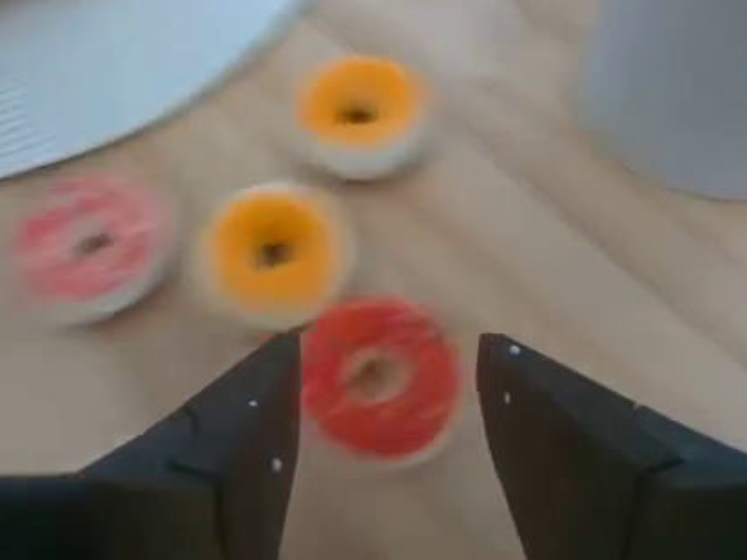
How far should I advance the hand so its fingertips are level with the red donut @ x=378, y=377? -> ~4.1 cm.
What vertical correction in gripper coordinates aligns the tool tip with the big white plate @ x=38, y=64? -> Up 4.6 cm.
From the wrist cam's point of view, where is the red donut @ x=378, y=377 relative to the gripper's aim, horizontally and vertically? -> Left 0.1 cm, then down 3.0 cm.
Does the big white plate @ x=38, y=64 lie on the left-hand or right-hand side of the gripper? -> Left.
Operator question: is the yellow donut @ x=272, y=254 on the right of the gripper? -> Nope.
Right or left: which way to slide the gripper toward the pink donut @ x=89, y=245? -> Left.
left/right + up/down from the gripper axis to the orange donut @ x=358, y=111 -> Left 0.5 cm, then up 3.2 cm.
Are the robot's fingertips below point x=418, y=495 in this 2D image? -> Nope.
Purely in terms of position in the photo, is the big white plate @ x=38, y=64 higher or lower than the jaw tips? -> Higher.
